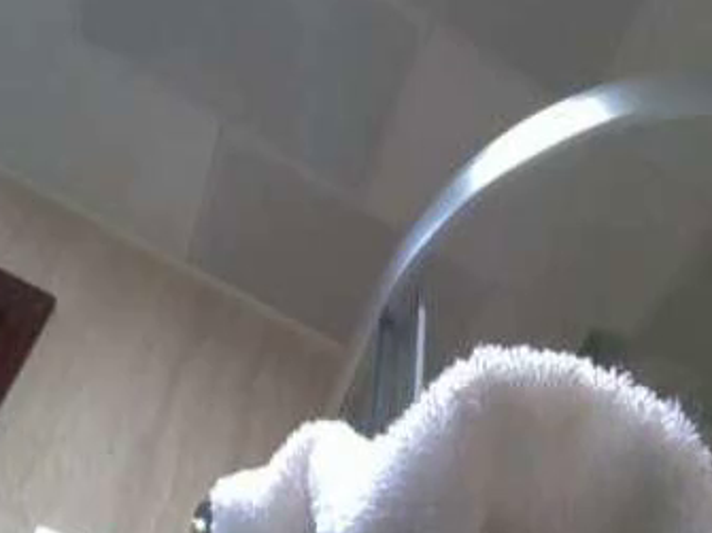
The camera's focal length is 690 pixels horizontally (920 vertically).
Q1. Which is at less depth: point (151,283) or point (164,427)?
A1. point (164,427)

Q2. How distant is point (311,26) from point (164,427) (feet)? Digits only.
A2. 2.0

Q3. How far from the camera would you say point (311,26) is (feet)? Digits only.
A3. 4.1

